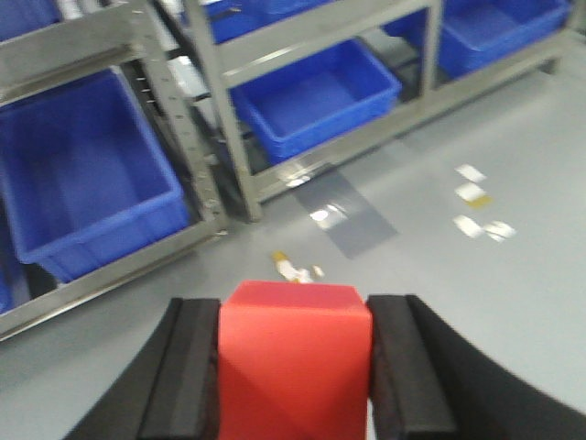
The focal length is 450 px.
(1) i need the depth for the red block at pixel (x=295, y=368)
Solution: roughly 0.107 m
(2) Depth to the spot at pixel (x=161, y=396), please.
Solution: roughly 0.082 m
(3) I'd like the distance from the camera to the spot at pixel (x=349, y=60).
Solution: roughly 1.517 m
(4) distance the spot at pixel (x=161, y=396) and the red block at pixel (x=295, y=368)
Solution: roughly 0.035 m
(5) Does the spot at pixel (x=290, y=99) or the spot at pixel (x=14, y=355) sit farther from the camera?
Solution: the spot at pixel (x=290, y=99)
